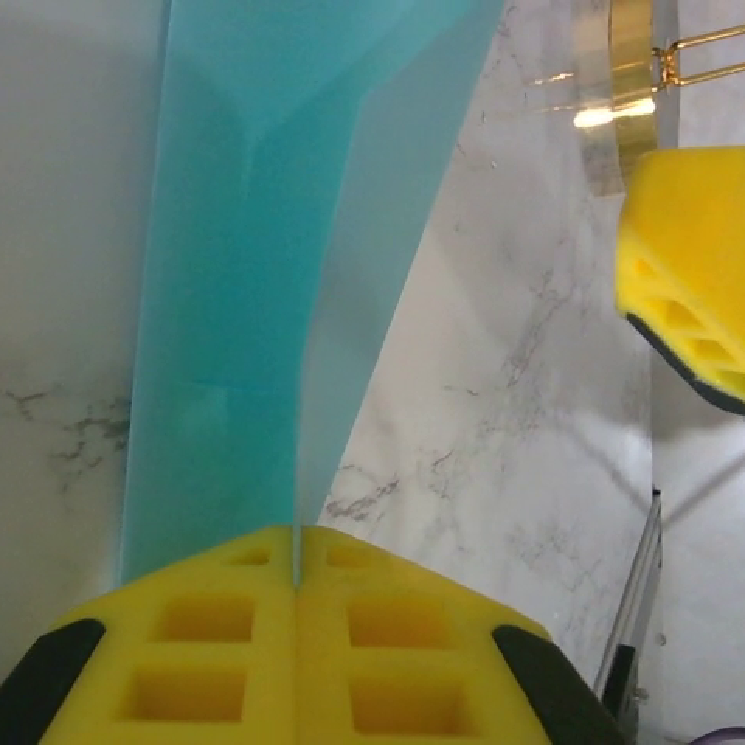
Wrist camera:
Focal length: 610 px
Reaching the creased teal sheet near (312, 112) means the fingers travel 0.2cm right, 5.9cm up and 4.9cm forward.
